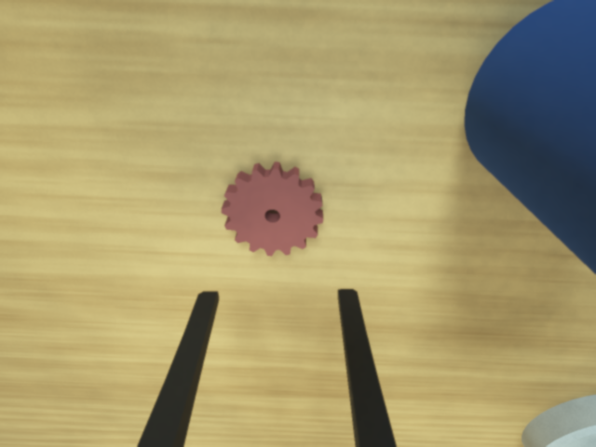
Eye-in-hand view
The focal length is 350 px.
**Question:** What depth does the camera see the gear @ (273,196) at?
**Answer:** 14.2 centimeters

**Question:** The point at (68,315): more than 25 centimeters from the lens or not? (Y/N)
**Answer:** N

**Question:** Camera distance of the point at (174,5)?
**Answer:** 11.3 centimeters

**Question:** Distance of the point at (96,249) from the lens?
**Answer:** 16.8 centimeters

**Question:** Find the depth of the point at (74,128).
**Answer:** 13.6 centimeters

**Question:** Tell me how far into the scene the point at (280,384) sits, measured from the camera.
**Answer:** 22.6 centimeters

